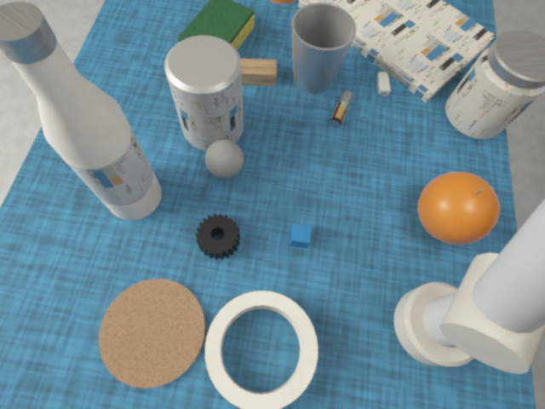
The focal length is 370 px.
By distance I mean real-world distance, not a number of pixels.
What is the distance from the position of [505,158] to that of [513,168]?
1.287 metres

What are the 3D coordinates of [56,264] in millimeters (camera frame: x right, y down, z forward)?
(-223, 62, 382)

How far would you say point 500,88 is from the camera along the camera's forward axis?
15.50 inches

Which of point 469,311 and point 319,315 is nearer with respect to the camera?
point 469,311

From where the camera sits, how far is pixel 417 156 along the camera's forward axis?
457mm

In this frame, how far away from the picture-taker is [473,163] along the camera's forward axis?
0.458m

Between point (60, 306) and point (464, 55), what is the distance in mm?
582

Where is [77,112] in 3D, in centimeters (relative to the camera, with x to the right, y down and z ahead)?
(-13.5, -6.4, 25.7)

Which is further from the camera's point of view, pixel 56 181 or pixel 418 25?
pixel 418 25

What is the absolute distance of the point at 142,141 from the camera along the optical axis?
44.6cm

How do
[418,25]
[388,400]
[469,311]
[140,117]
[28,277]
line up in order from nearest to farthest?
[469,311] < [388,400] < [28,277] < [140,117] < [418,25]

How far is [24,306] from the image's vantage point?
0.364 meters

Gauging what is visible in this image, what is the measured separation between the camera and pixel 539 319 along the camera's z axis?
213 millimetres

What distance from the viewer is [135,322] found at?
360mm

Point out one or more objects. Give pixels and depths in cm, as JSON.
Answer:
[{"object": "cup", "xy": [319, 33], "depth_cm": 46.5}, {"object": "coaster", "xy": [152, 333], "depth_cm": 35.7}, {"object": "battery", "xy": [341, 109], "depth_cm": 46.2}, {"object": "cube", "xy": [301, 235], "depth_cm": 38.8}]

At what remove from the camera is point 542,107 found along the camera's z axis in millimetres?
1672

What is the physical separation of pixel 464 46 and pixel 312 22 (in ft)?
0.754

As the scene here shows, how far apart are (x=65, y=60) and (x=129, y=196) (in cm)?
15.0
